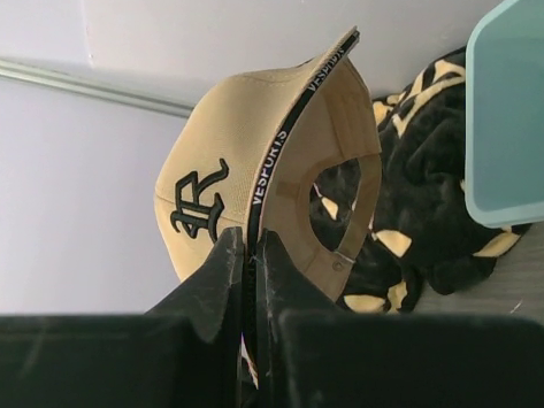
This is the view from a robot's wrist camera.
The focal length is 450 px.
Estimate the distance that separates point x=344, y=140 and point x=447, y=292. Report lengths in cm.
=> 52
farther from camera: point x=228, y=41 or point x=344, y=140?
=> point x=228, y=41
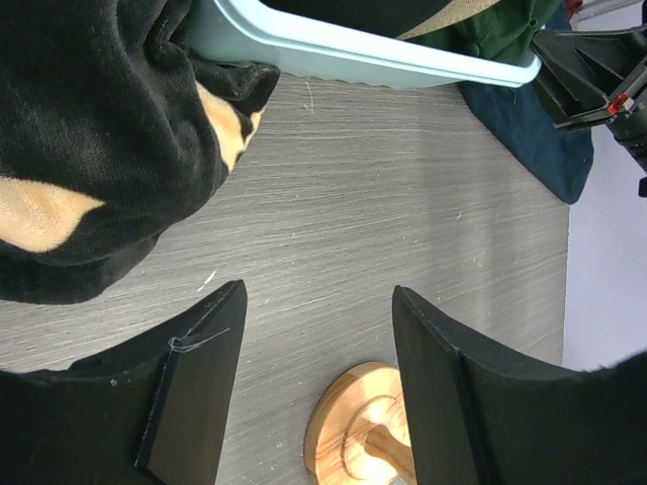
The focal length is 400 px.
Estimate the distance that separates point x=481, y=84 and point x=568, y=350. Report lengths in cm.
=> 58
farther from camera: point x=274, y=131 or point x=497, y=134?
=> point x=497, y=134
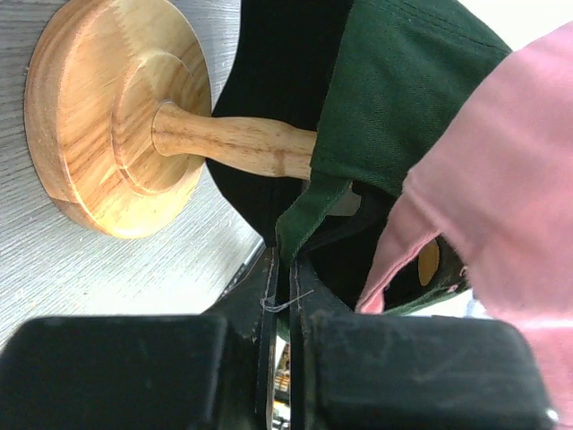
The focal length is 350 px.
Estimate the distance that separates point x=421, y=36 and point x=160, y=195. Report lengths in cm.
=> 19
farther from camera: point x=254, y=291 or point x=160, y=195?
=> point x=160, y=195
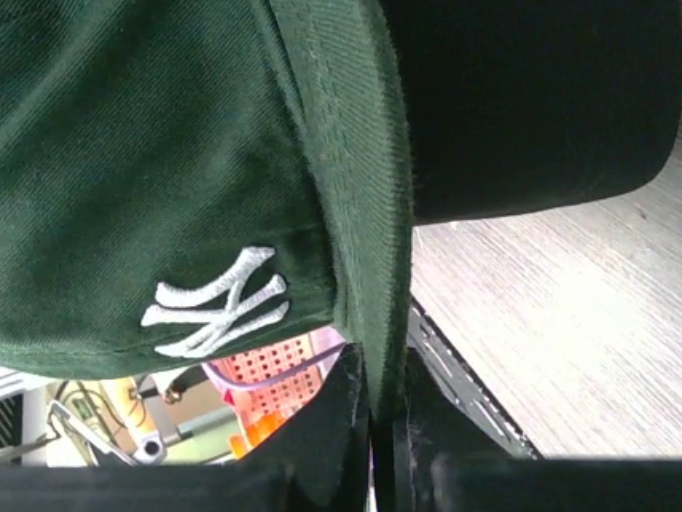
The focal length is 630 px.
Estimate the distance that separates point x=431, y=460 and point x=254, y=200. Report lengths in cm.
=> 10
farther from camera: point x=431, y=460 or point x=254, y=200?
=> point x=254, y=200
